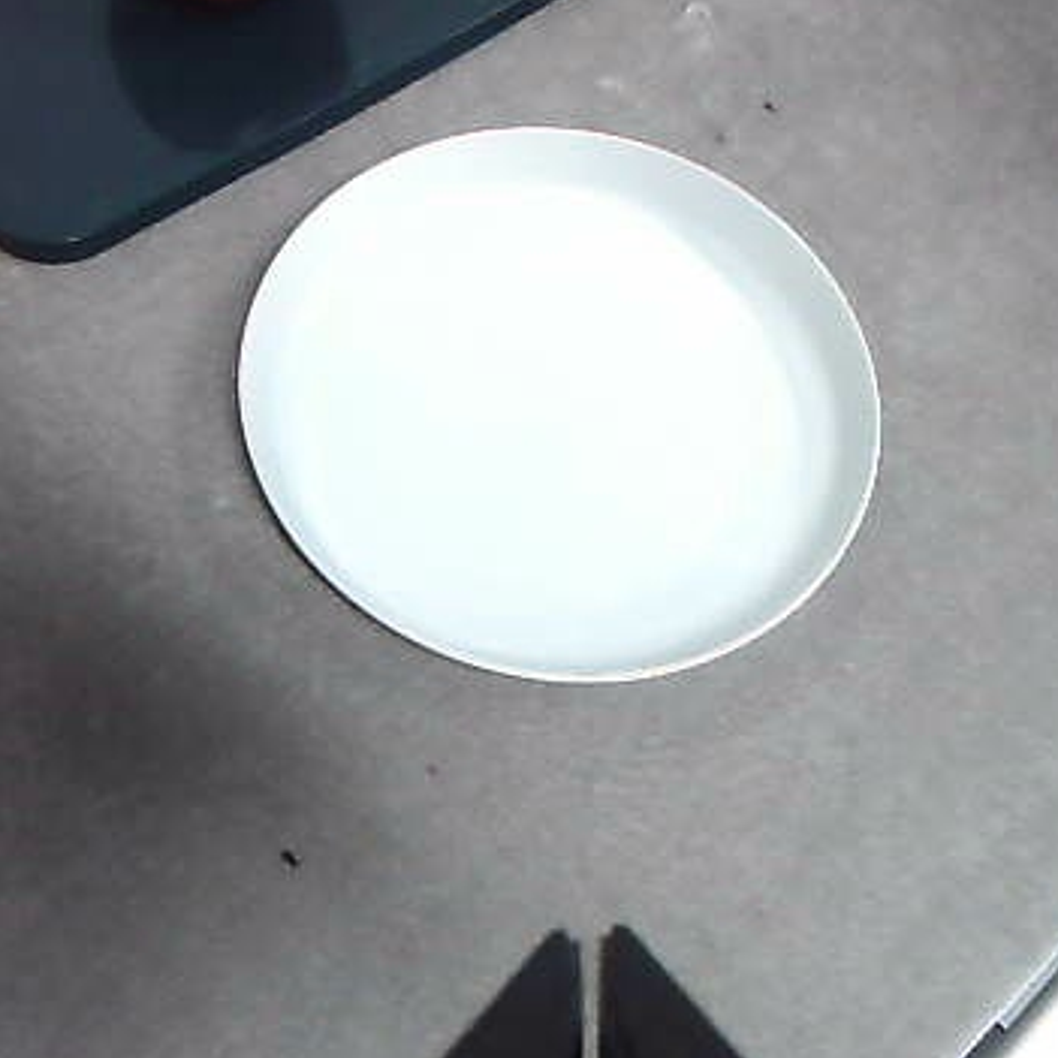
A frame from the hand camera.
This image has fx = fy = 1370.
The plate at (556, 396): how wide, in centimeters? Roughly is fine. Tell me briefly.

19 cm

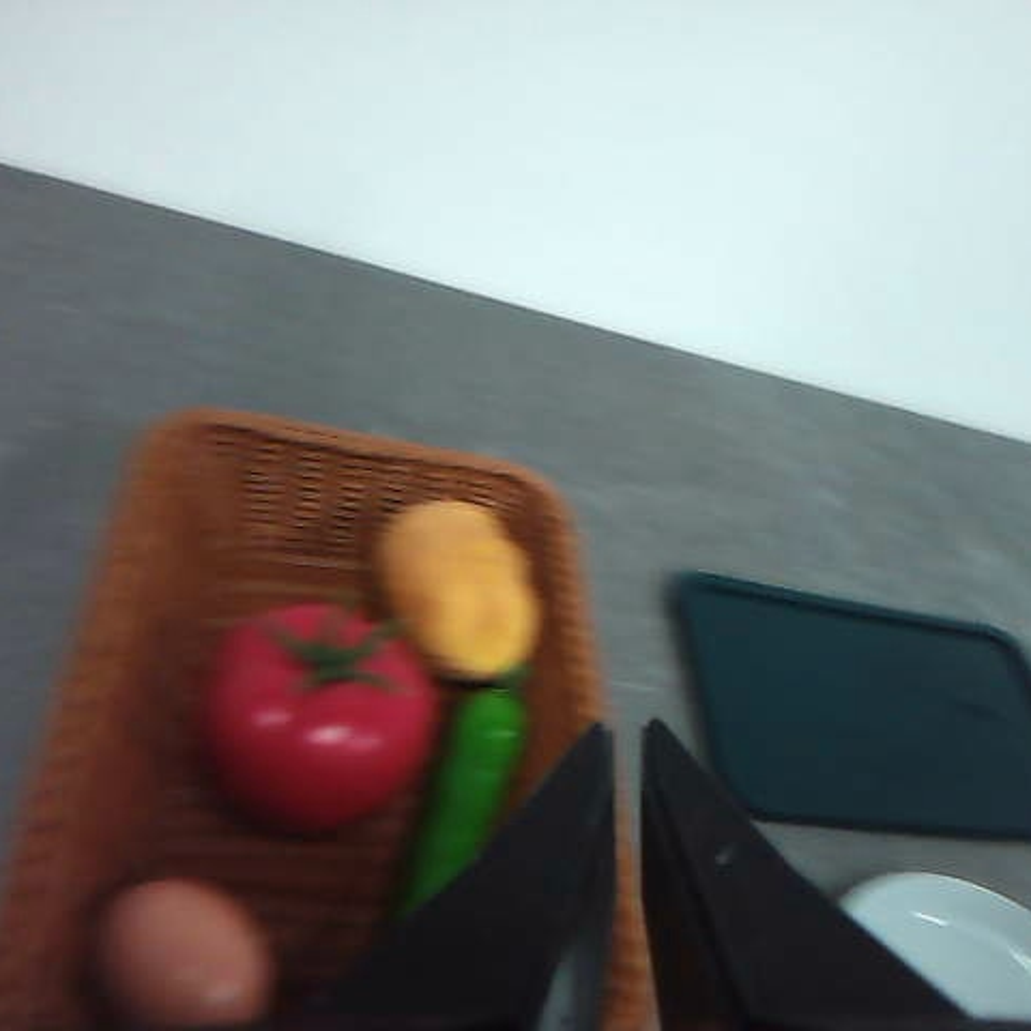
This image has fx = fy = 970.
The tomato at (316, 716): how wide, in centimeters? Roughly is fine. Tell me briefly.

8 cm

